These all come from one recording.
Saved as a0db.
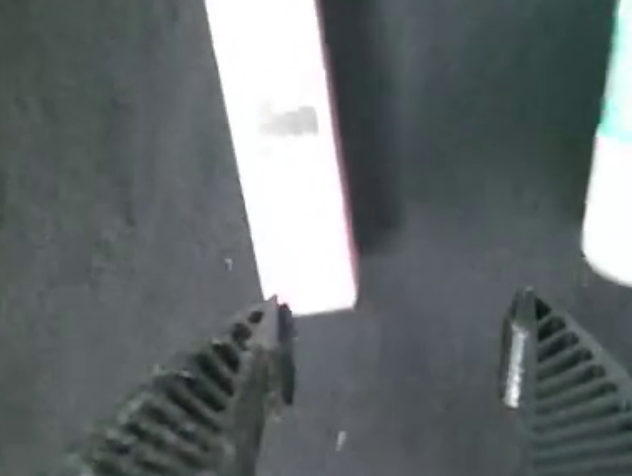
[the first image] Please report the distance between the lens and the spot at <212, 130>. ~13.7 cm.
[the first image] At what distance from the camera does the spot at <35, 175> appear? ~14.4 cm.
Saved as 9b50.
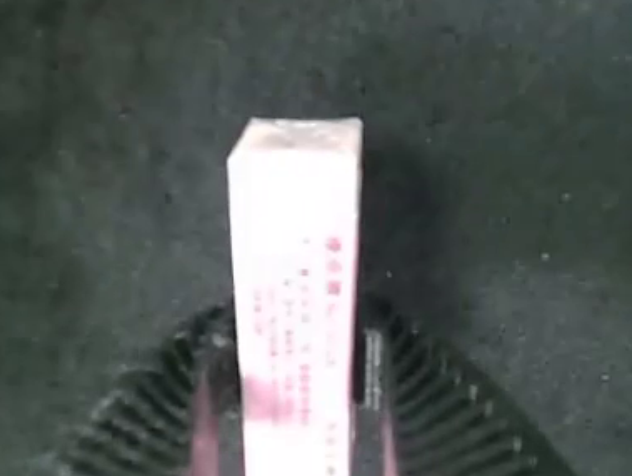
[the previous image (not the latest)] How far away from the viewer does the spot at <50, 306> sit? ~15.6 cm.
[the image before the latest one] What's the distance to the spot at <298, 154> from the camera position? ~12.4 cm.
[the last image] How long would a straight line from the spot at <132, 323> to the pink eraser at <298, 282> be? ~5.0 cm.
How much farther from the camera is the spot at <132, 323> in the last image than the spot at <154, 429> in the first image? 4.8 cm.
